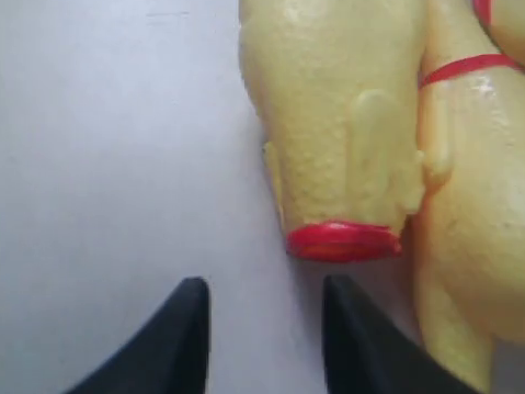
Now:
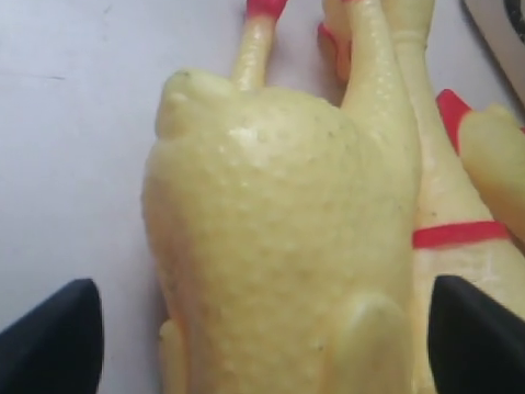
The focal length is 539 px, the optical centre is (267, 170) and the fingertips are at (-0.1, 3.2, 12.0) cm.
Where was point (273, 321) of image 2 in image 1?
[313, 108]
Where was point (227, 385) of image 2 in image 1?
[291, 147]
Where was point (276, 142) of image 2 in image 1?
[303, 6]
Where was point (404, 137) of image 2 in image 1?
out of view
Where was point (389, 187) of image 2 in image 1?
[390, 29]
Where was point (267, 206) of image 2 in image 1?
[301, 44]
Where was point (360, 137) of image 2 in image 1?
[366, 0]
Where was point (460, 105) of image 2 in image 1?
out of view
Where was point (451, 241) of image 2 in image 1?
[459, 72]
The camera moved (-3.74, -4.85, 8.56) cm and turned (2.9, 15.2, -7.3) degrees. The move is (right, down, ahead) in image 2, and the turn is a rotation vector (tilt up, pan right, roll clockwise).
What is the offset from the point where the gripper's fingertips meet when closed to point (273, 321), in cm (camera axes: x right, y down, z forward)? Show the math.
Same point in image 1: (313, 108)
Lens distortion: small
With the camera's turn undone = (313, 108) rotated by (-2.9, -15.2, 7.3) degrees = (175, 132)
Shift in y = 132 - 321 = -189 px
Pixels from centre = 132 - 170 = -38 px
Depth = (focal length · move down - pixels from centre · move ahead) / shift = (539 · (-4.85) - (-38) · 8.56) / (-189) = (-2614.15 - (-325.28)) / (-189) = -2288.87 / (-189) = 12.1 cm
Right of the camera = (x - centre x) · depth / focal length = (273 - 267) · 12.1 / 539 = 0.1 cm
Down from the camera = (y - centre y) · depth / focal length = (321 - 170) · 12.1 / 539 = 3.4 cm
Offset = (right, down, depth) - fingertips = (0.1, 3.4, 12.1) - (-0.1, 3.2, 12.0) = (0.2, 0.2, 0.1) cm
Between the fingers? yes
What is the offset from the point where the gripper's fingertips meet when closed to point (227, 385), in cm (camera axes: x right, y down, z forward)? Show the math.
Same point in image 1: (291, 147)
Lens distortion: small
With the camera's turn undone = (291, 147) rotated by (-2.9, -15.2, 7.3) degrees = (147, 168)
Shift in y = 168 - 385 = -217 px
Pixels from centre = 168 - 170 = -2 px
Depth = (focal length · move down - pixels from centre · move ahead) / shift = (539 · (-4.85) - (-2) · 8.56) / (-217) = (-2614.15 - (-17.12)) / (-217) = -2597.03 / (-217) = 12.0 cm
Right of the camera = (x - centre x) · depth / focal length = (227 - 267) · 12.0 / 539 = -0.9 cm
Down from the camera = (y - centre y) · depth / focal length = (385 - 170) · 12.0 / 539 = 4.8 cm
Offset = (right, down, depth) - fingertips = (-0.9, 4.8, 12.0) - (-0.1, 3.2, 12.0) = (-0.8, 1.6, 0.0) cm
Between the fingers? maybe
